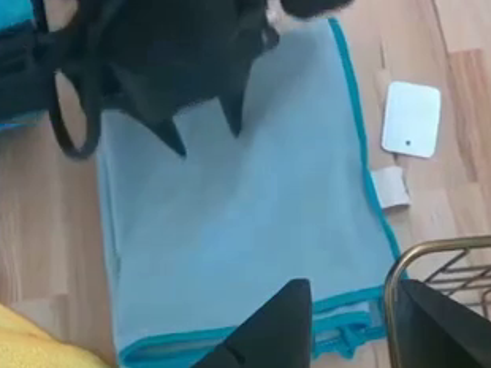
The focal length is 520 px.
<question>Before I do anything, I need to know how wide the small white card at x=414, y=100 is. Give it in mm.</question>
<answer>34 millimeters</answer>
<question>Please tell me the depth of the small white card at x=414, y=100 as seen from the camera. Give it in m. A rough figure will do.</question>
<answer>0.34 meters</answer>
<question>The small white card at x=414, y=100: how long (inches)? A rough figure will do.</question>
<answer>2 inches</answer>
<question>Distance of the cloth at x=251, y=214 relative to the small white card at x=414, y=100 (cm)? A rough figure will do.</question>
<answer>13 centimeters</answer>
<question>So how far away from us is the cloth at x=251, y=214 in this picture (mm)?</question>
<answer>320 millimeters</answer>
